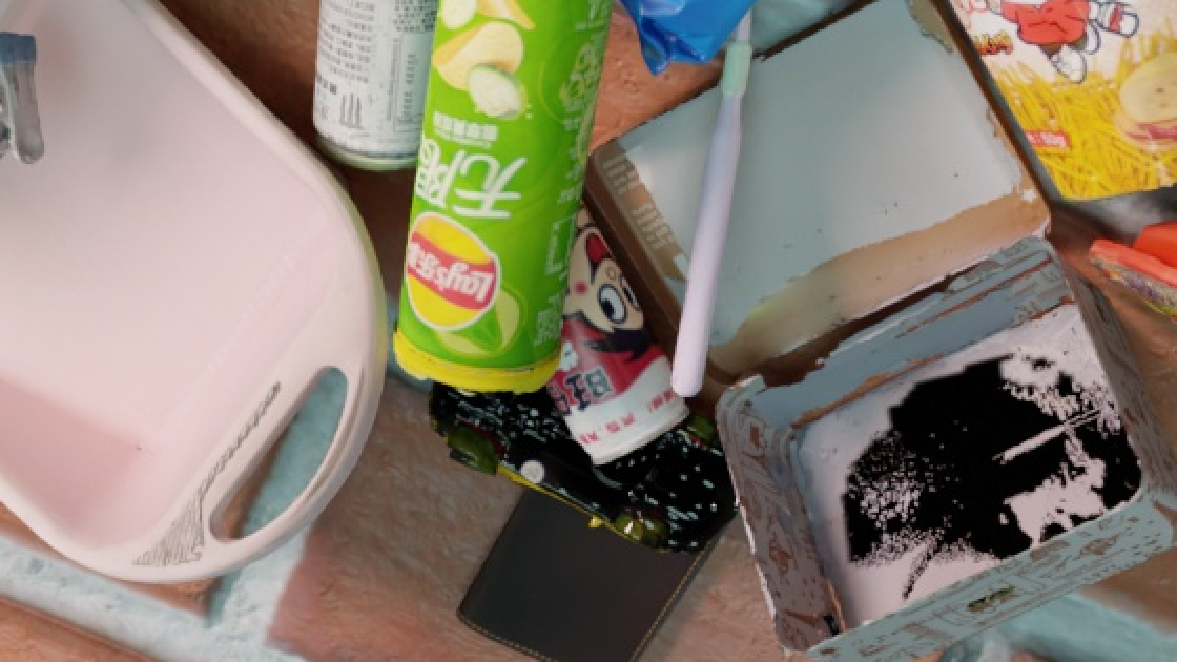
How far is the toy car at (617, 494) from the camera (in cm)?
89.8
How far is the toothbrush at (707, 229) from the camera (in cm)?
81.3
